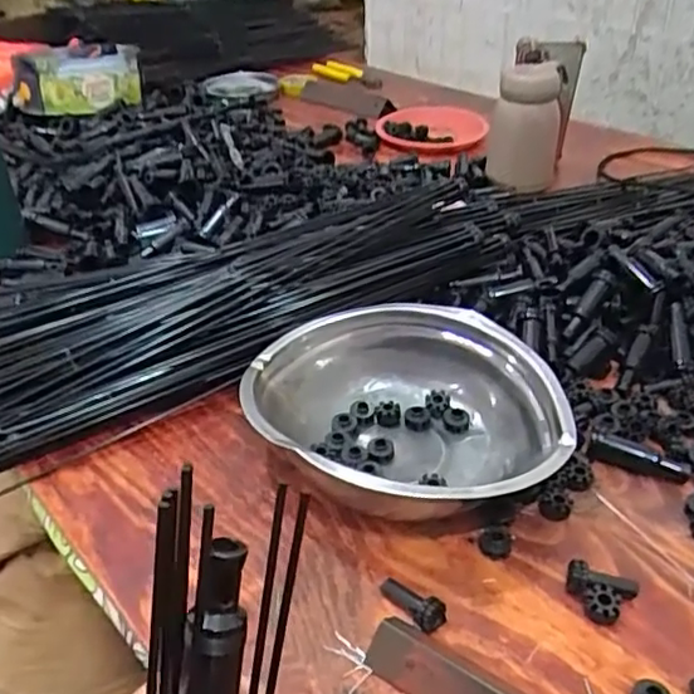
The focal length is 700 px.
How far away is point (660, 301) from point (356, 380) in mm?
271

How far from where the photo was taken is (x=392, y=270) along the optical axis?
62.7cm

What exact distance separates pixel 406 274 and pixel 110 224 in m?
0.371

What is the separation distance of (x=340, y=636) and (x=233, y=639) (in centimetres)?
20.3

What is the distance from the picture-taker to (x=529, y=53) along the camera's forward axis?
87.0 cm

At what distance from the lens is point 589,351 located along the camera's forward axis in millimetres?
570

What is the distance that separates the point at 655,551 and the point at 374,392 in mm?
225

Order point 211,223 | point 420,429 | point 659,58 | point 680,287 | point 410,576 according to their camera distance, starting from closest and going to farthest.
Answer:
point 410,576, point 420,429, point 680,287, point 211,223, point 659,58

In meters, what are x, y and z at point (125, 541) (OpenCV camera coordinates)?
(-0.139, 0.122, 0.441)

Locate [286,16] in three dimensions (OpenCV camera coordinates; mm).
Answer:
(-138, -746, 1589)

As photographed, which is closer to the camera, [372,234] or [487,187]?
[372,234]

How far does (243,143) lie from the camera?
36.62 inches

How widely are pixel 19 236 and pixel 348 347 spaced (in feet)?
1.493

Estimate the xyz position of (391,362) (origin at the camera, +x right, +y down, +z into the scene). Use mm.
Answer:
(35, 12, 545)

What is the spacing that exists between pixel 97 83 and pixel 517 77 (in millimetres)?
638

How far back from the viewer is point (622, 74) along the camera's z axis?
2126mm

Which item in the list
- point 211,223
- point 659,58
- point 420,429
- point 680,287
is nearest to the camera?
point 420,429

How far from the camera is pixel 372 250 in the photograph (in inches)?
25.17

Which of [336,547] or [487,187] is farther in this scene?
[487,187]

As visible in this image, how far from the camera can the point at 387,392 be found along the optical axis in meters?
0.551

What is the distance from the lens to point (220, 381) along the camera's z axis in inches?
21.58

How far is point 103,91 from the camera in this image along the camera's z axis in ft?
3.587

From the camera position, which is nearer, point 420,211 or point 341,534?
point 341,534
